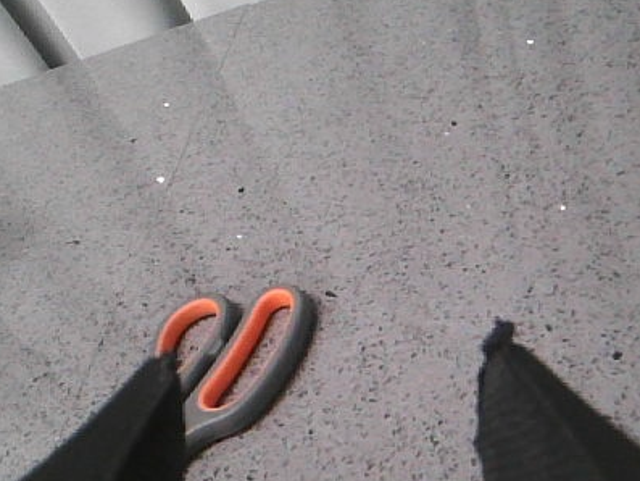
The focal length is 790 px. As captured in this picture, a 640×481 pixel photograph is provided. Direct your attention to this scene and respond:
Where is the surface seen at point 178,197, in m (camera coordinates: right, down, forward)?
(-0.084, -0.026, 0.470)

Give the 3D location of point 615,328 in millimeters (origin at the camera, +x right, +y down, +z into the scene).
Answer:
(104, 31, 280)

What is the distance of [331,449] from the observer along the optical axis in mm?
291

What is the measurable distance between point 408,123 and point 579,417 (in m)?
0.350

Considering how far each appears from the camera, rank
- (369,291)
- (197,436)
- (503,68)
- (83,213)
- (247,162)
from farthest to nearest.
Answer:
(83,213)
(247,162)
(503,68)
(369,291)
(197,436)

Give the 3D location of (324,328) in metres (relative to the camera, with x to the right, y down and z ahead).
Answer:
(0.002, 0.037, 0.338)

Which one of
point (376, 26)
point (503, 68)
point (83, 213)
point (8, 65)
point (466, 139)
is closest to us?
point (466, 139)

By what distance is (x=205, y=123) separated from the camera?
1.737ft

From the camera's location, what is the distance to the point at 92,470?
0.272ft

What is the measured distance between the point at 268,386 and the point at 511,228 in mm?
122

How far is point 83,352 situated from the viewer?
39.5cm

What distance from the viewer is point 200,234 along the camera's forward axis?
43.1cm

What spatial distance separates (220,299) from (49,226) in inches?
7.56

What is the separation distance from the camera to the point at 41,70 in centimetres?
75.2

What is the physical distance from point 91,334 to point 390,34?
0.885ft

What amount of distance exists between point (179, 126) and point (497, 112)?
23.5 centimetres

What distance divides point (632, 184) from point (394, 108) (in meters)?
0.157

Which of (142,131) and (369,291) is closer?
(369,291)

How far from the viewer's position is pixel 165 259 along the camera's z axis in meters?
0.427

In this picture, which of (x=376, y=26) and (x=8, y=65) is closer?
(x=376, y=26)

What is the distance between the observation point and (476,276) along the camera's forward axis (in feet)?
1.065

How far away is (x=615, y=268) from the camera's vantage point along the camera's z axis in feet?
0.980

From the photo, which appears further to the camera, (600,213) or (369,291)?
(369,291)
